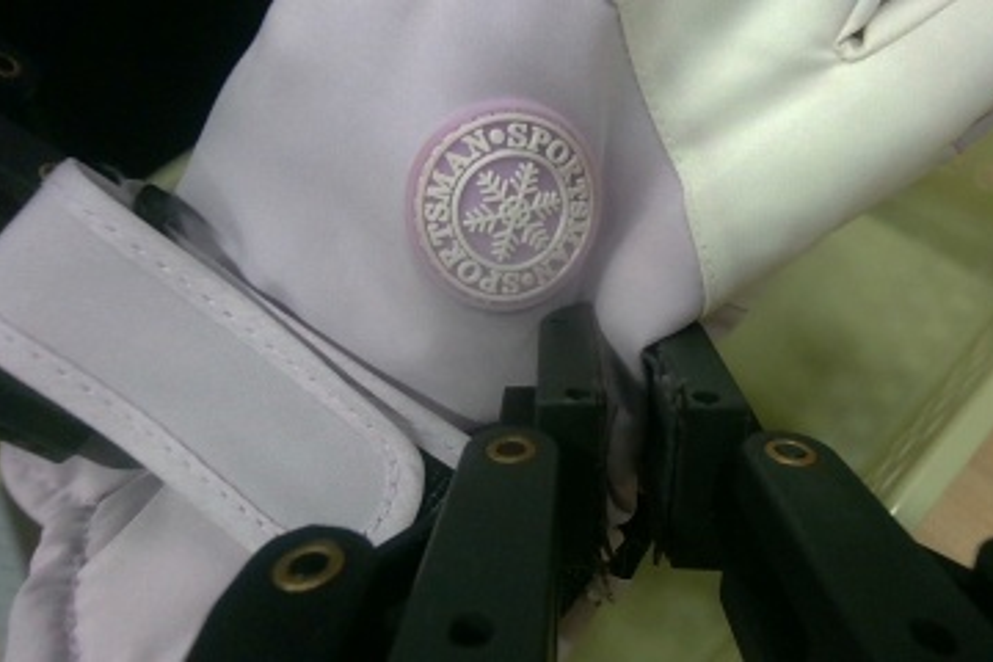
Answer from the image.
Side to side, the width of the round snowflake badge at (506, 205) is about 2.9 cm.
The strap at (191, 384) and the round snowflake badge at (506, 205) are 5.2 cm apart.
